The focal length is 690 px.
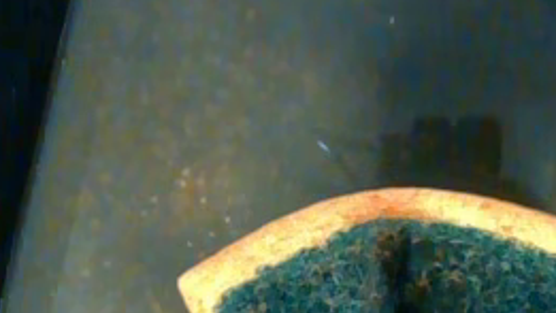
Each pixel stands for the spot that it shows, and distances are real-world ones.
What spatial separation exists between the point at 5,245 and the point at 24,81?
0.041 metres

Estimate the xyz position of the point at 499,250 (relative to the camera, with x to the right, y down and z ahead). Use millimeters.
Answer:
(27, 11, 81)

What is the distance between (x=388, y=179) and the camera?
0.165 meters

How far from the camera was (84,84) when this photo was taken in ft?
0.593

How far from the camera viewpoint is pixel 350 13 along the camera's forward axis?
0.167m

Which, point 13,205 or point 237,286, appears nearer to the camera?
point 237,286

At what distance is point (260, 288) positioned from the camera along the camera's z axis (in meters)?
0.082

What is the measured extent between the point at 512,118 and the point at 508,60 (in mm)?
13

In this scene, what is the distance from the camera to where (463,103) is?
0.161 meters

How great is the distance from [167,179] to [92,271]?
0.030 meters

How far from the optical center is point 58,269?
0.599 ft

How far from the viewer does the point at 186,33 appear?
175 mm

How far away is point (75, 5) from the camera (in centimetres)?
18.1

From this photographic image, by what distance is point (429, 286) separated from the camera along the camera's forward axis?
80mm

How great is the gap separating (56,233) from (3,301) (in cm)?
2.3

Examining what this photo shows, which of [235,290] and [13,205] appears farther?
[13,205]

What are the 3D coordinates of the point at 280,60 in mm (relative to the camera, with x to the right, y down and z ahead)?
(1, -22, 170)

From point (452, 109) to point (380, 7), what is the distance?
0.096 feet

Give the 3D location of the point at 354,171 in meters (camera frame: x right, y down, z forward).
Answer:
(0.019, 0.004, 0.167)

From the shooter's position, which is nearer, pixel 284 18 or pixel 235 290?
pixel 235 290

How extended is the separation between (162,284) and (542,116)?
0.101m
